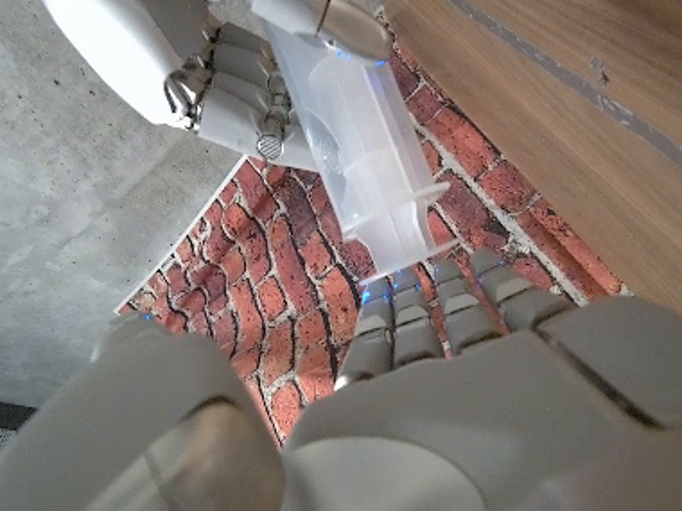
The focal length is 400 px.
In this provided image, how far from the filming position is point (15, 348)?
1.165 m

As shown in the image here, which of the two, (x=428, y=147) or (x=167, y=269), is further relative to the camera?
(x=167, y=269)

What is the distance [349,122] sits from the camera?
184 millimetres

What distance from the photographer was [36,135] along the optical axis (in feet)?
2.668

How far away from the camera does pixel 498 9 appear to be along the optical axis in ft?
1.274

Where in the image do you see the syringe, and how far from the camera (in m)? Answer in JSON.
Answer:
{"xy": [368, 131], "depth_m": 0.183}

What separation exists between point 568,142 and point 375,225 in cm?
32.6

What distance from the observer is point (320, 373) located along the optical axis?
629 mm

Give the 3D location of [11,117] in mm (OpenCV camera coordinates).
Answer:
(-626, -241, 781)

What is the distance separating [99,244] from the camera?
1.021m

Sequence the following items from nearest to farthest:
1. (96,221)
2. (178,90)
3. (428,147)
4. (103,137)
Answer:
(178,90), (428,147), (103,137), (96,221)

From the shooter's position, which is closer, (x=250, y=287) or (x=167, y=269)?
(x=250, y=287)

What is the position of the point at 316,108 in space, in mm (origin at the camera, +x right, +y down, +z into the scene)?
(-11, -63, 187)

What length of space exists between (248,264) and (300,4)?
82.3 cm

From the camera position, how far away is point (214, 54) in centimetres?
21.9

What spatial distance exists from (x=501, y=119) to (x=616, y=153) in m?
0.241

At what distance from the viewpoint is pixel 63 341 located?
1.203 m

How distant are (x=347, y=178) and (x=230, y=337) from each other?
0.772 m
